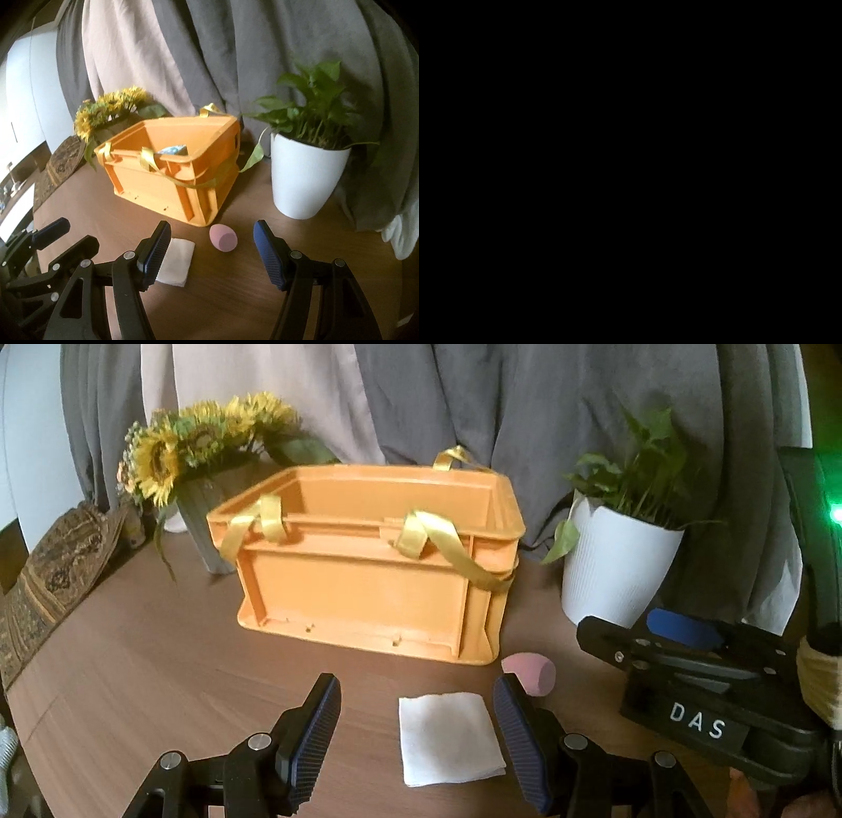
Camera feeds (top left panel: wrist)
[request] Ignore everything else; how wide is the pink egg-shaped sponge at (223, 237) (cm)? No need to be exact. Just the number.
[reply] 4
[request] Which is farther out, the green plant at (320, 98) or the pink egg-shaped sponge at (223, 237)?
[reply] pink egg-shaped sponge
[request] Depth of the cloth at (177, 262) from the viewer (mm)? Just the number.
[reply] 225
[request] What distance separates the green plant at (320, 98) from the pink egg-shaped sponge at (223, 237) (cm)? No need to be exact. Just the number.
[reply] 23
